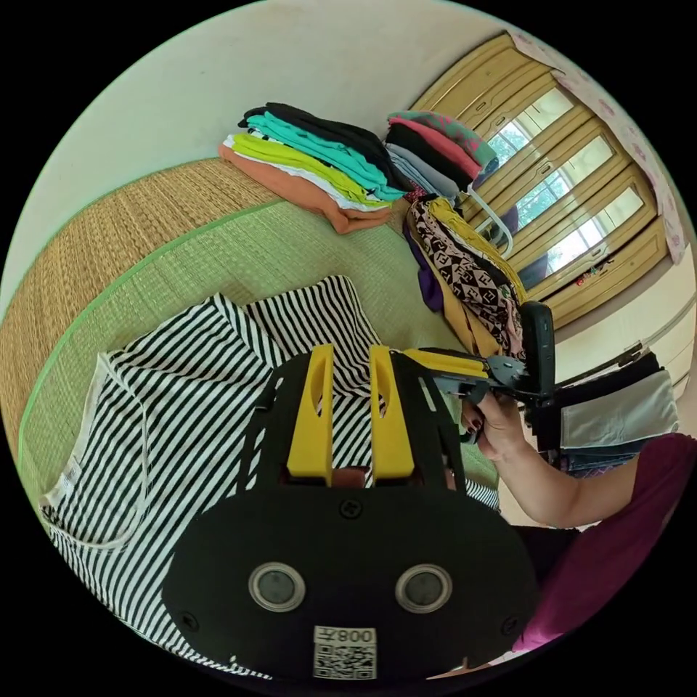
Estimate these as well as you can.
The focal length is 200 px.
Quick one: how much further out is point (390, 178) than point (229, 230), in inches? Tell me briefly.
2.4 in.
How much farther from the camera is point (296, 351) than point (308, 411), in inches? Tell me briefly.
Estimated 6.4 in.
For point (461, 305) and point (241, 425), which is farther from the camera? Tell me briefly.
The farther one is point (461, 305).
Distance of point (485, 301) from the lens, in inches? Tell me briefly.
16.3 in, roughly.
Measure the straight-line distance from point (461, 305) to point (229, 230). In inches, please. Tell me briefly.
Best guess: 20.2 in.
